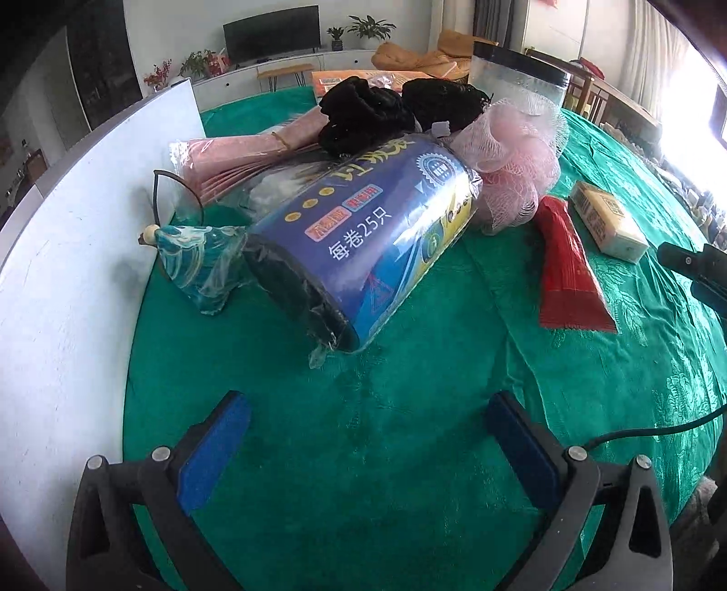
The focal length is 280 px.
Q: Can you tell how far the green tablecloth at x=409, y=455 is from the camera?
A: 100 millimetres.
Q: Where in the image do you see a red packet, and how far from the camera (in mm)?
A: x=568, y=268, 119 millimetres
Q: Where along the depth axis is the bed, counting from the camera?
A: Not in this picture.
Q: For this image, determine the depth of pixel x=216, y=358.
A: 121 millimetres.
